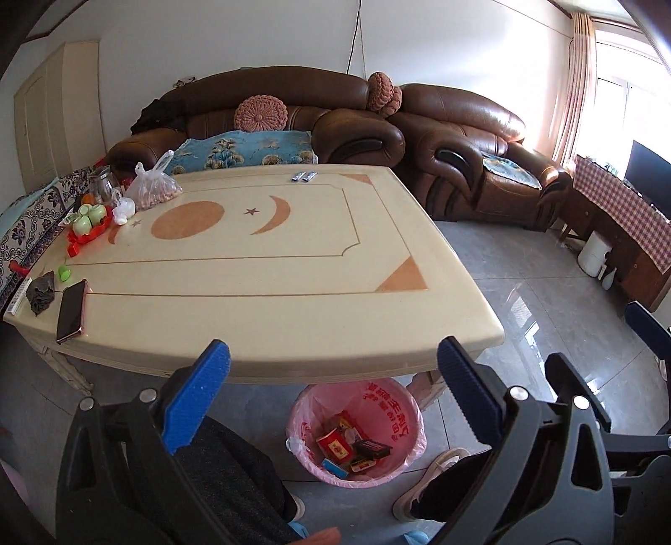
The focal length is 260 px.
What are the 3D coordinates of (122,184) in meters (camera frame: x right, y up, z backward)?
(-0.813, 0.324, -0.693)

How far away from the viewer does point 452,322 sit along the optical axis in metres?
0.38

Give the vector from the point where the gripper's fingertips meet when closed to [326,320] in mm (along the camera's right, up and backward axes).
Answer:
(-14, -40, -245)

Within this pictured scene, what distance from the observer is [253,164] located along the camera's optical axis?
120.2 cm

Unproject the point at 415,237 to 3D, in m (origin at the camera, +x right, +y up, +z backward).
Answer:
(0.181, 0.072, -0.564)

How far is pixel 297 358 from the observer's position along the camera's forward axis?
1.069ft

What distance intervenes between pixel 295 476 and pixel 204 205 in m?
0.78

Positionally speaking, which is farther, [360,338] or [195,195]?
[195,195]

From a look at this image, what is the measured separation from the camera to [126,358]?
0.29 metres

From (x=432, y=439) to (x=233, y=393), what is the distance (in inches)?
24.67

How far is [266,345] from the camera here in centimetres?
33.4

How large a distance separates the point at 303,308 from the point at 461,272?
0.32 meters

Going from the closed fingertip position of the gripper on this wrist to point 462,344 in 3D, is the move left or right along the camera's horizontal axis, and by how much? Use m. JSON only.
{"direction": "right", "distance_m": 0.197}

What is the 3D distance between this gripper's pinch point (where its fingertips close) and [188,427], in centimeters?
8.4

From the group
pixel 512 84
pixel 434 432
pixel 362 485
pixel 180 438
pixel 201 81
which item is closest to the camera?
pixel 180 438

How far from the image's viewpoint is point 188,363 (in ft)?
1.00

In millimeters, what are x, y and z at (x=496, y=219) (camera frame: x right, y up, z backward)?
(1148, 357, -1568)

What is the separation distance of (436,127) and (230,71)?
5.084 feet

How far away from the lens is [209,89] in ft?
4.53

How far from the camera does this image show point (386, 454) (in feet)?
1.55

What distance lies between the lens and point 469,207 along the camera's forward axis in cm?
151.8

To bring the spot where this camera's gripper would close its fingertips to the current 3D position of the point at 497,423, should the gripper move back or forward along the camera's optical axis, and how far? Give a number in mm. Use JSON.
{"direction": "back", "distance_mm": 70}

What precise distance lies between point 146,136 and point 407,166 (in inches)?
65.88

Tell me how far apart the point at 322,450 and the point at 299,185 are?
733mm

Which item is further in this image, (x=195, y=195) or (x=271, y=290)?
(x=195, y=195)

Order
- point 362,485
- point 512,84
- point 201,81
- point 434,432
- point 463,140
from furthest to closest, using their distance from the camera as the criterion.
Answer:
point 512,84 > point 201,81 > point 463,140 > point 434,432 > point 362,485

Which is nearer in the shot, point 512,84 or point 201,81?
point 201,81
